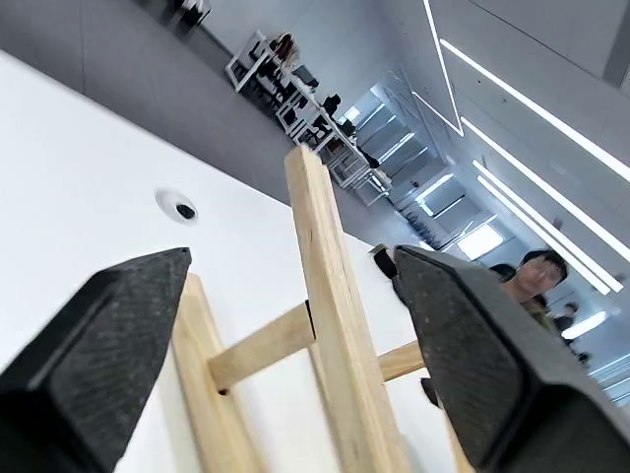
point 366,351 further from lens than point 454,272 Yes.
What is the distance between point 41,201 and point 122,383, measured point to point? A rough figure will do. 255mm.
Depth ordering question: point 138,137 in front of point 41,201 relative to the camera? No.
Tell me the distance from the viewpoint to point 72,116. A rough figure will do. 316mm.
Is the distance from the camera to point 170,372 smaller than the distance from the camera to point 122,383? No.
How far is it from point 454,272 over to point 366,351? A rough figure will do. 68mm.
